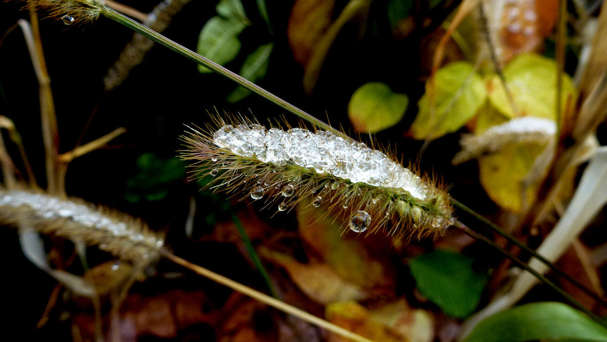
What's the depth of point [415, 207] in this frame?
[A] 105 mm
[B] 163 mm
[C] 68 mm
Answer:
[C] 68 mm
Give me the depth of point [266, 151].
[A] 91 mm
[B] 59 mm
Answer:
[B] 59 mm
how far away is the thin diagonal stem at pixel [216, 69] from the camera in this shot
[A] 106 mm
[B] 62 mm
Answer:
[B] 62 mm
